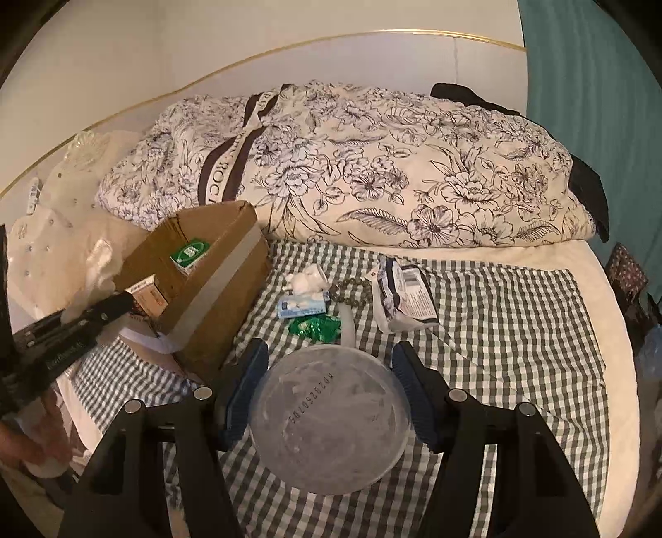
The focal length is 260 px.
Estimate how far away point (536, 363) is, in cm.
25.4
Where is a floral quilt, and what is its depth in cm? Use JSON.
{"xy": [336, 163], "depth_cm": 48.8}
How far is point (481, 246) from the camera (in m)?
0.45
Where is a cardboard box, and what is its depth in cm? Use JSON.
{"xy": [210, 303], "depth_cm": 30.6}
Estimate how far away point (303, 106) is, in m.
0.65
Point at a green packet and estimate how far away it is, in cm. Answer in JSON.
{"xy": [322, 327], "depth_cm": 35.2}
